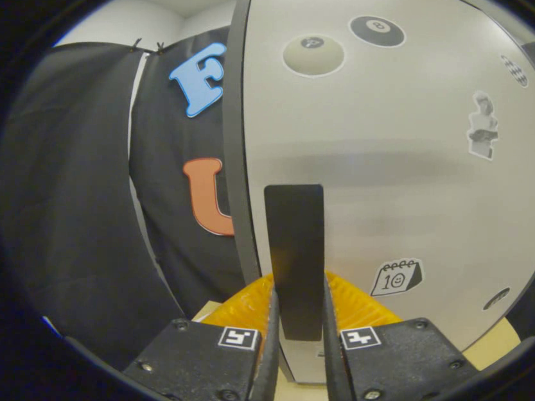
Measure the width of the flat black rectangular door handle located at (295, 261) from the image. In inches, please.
1.2 inches
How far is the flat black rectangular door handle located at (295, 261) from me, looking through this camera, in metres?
0.110 metres
